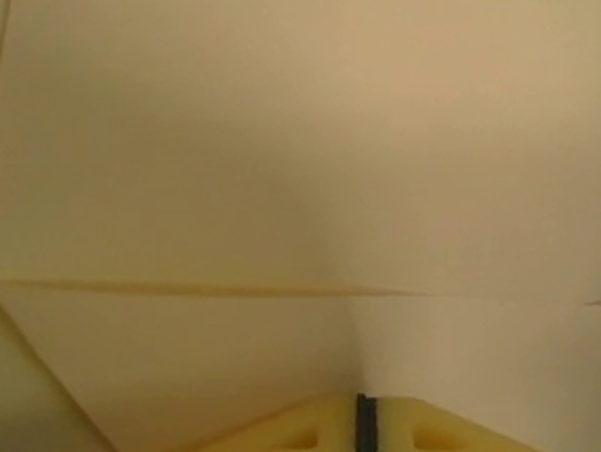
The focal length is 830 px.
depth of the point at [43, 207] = 7.3 cm
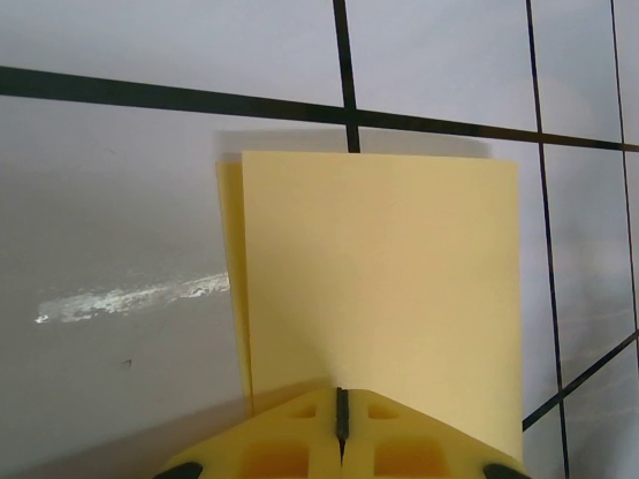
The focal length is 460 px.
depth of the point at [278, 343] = 8.9 cm
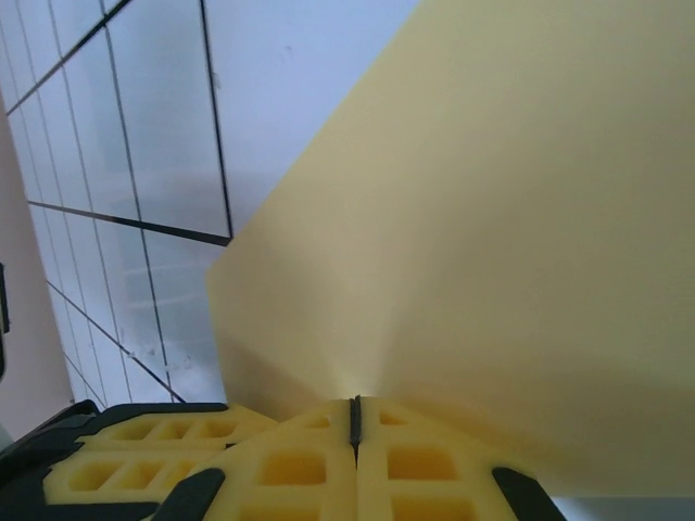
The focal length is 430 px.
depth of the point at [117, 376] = 35.6 cm
